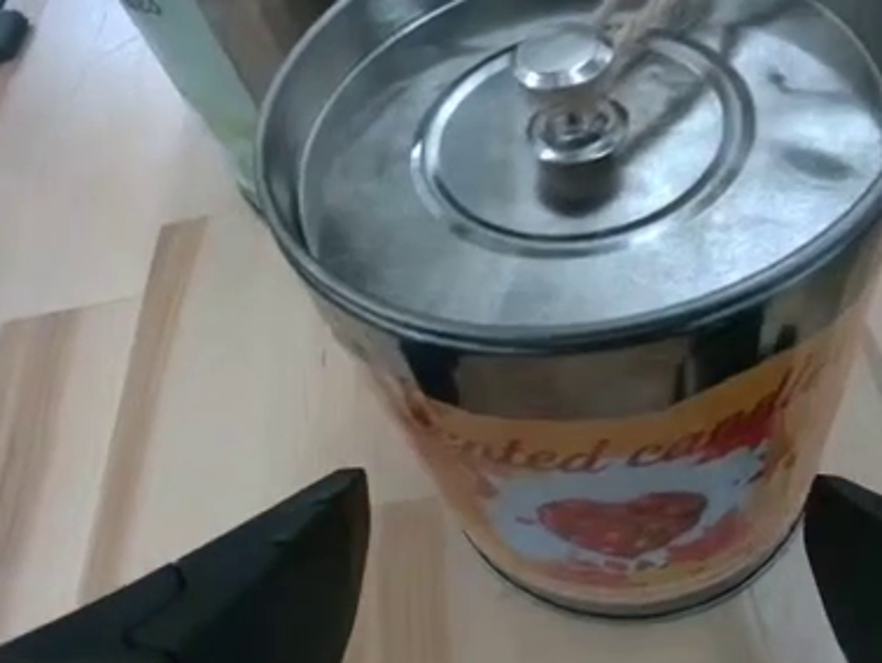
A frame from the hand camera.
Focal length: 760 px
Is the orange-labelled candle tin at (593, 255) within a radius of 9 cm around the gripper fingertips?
Yes.

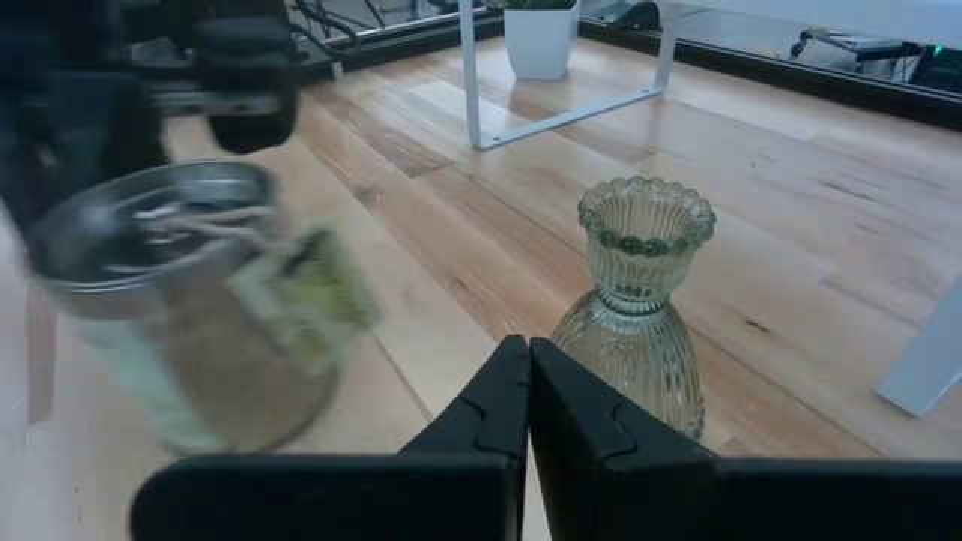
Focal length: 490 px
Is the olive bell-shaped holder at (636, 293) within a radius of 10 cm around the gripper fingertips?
Yes.

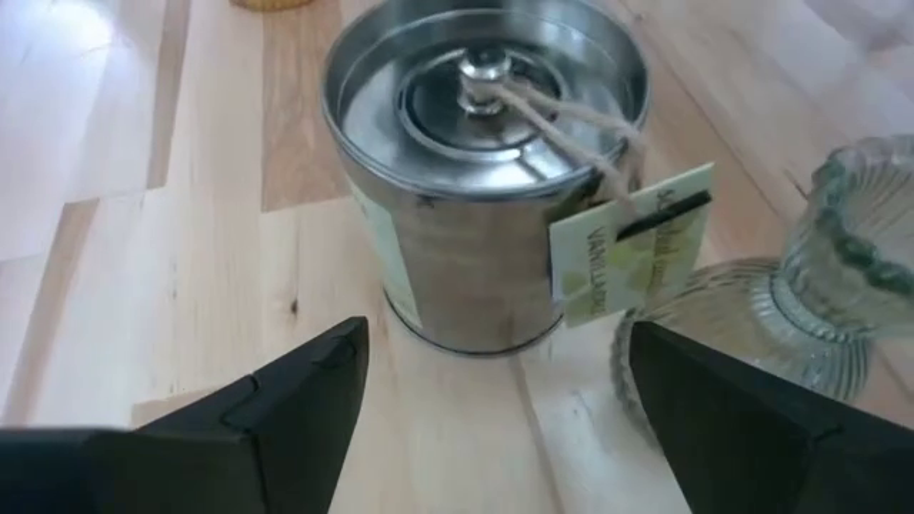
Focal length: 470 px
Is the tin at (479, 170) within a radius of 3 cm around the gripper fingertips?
No.

